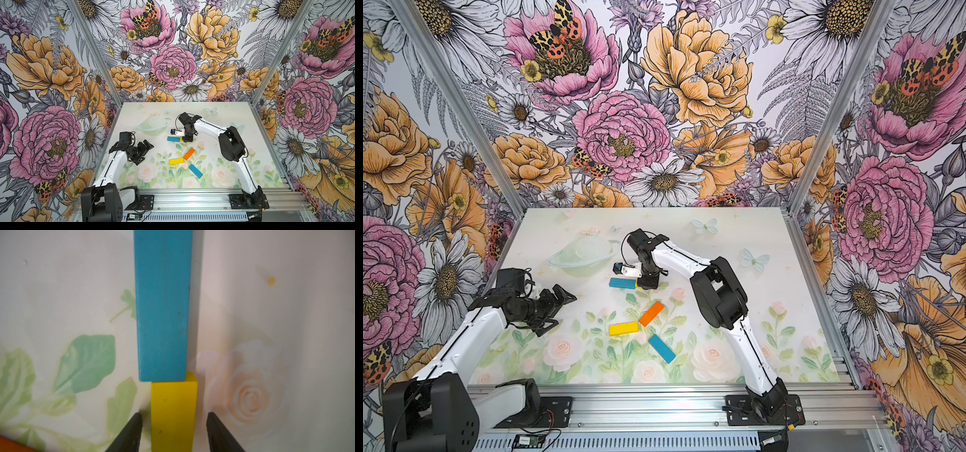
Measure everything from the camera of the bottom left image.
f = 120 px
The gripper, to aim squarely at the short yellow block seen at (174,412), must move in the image up.
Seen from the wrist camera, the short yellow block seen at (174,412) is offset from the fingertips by 0.1 centimetres to the left.
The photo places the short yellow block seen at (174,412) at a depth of 8.2 centimetres.
